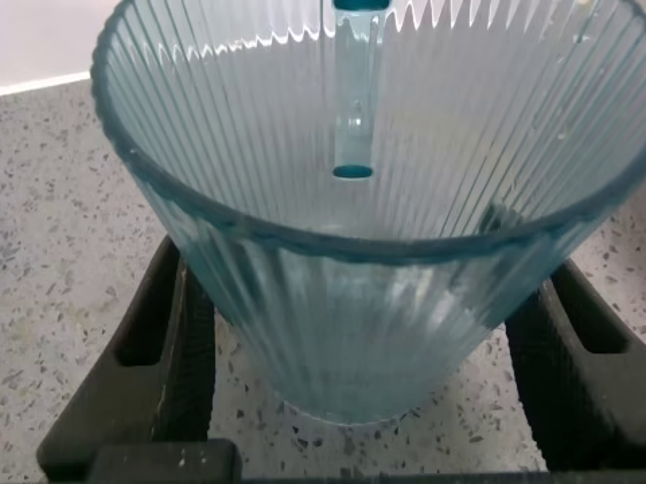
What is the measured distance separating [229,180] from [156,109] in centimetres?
3.5

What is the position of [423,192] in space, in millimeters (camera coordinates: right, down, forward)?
(32, -15, 137)

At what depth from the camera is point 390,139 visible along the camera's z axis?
0.134 meters

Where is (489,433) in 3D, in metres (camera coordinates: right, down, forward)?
(0.054, 0.062, 0.140)

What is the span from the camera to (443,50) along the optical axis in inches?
4.34

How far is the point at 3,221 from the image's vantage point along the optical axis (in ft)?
0.639

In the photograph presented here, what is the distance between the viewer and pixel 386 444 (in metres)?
0.139

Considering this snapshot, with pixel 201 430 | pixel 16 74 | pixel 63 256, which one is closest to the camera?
pixel 201 430

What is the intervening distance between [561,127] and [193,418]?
0.094m

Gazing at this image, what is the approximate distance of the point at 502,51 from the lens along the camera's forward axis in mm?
100

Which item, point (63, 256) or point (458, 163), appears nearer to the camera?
point (458, 163)

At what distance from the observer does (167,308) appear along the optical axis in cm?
8.9

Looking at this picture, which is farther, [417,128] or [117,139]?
[417,128]

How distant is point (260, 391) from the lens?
0.489 ft

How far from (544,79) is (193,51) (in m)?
0.077

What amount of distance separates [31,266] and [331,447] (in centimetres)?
14.4

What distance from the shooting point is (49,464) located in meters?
0.064

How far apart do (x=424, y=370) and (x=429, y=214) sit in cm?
6.4

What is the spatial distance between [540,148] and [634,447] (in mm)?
60

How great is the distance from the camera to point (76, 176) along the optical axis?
0.208m

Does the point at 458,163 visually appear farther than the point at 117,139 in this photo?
Yes

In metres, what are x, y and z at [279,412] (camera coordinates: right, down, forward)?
(-0.015, 0.057, 0.145)

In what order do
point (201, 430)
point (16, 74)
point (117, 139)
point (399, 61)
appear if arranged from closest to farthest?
point (117, 139) < point (201, 430) < point (399, 61) < point (16, 74)
